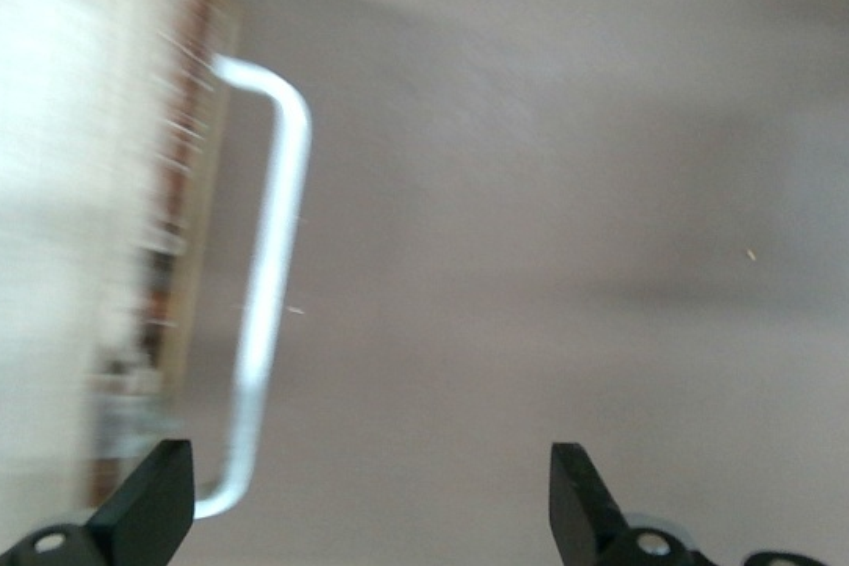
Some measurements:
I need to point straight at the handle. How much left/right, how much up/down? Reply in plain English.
Getting the TCP in line with the handle takes 58 mm left and 113 mm up.
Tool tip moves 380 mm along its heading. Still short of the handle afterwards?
No.
